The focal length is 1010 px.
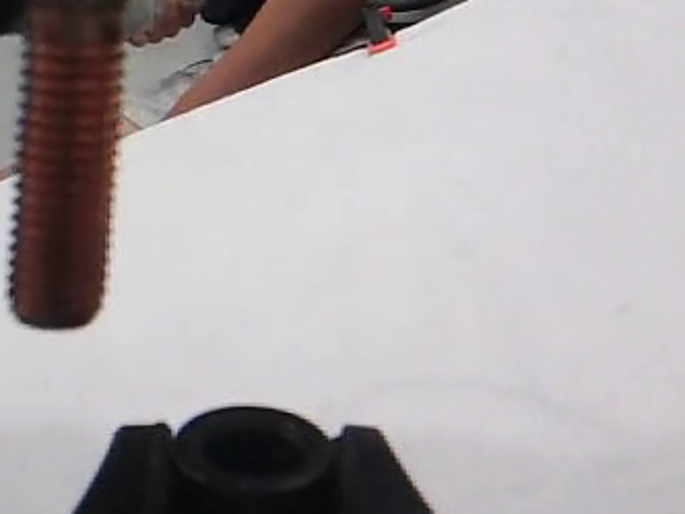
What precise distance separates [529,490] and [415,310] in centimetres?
10.6

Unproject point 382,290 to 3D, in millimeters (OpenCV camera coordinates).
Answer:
(17, 14, 444)

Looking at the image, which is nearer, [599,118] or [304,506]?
[304,506]

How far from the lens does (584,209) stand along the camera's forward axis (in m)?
0.45

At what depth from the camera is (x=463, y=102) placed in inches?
21.65

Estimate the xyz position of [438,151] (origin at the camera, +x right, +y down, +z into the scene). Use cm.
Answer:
(4.8, -5.3, 51.8)

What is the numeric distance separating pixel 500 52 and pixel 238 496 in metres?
0.50

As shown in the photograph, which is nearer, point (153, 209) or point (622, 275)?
point (622, 275)

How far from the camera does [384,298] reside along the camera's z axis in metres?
0.44

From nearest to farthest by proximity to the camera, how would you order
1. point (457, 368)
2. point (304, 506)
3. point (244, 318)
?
point (304, 506)
point (457, 368)
point (244, 318)

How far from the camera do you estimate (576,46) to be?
21.95 inches

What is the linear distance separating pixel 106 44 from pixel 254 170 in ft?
1.57

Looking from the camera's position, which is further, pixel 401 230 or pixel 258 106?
pixel 258 106

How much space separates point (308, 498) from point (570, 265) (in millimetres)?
327

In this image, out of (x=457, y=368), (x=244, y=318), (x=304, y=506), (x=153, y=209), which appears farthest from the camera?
(x=153, y=209)

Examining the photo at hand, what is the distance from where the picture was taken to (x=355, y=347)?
1.377ft

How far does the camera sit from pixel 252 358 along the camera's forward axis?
1.421 ft

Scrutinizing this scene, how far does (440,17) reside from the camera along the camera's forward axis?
0.64 meters

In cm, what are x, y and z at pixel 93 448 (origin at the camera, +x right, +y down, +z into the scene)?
(-10.4, 8.0, 41.7)

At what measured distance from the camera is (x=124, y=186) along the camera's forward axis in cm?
59.3

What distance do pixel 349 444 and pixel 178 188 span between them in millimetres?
467

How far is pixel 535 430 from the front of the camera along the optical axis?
359mm

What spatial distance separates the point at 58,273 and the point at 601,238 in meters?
0.36
